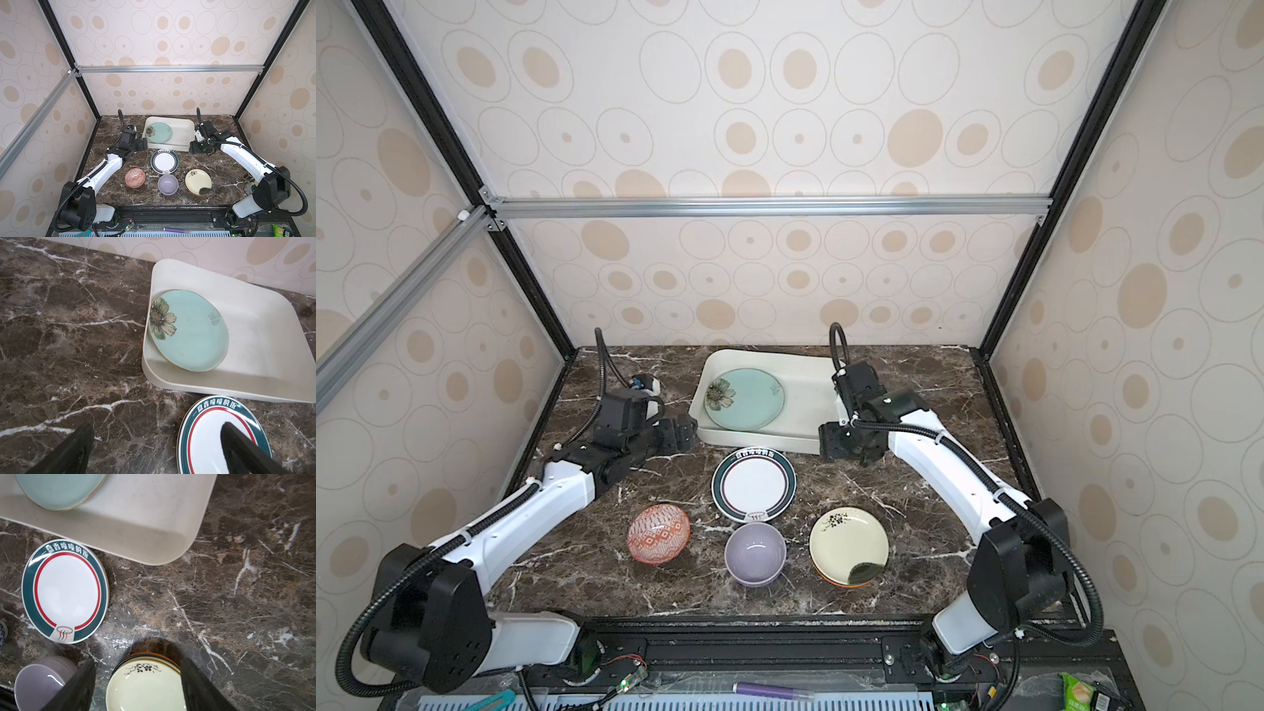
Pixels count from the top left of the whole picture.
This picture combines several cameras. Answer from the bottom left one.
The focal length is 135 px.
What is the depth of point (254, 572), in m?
0.211
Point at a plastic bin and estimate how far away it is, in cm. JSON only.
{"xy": [144, 523], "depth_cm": 23.3}
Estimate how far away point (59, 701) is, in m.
0.060
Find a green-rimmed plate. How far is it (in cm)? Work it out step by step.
Pixel: (65, 591)
Opposite edges: (49, 639), (79, 544)
Apparent span = sqrt((79 - 49)^2 + (639 - 544)^2) = 100 px
Real span: about 18.0 cm
Distance = focal length * real span / apparent span = 135 * 18.0 / 100 = 24.3 cm
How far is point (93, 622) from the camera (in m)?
0.247
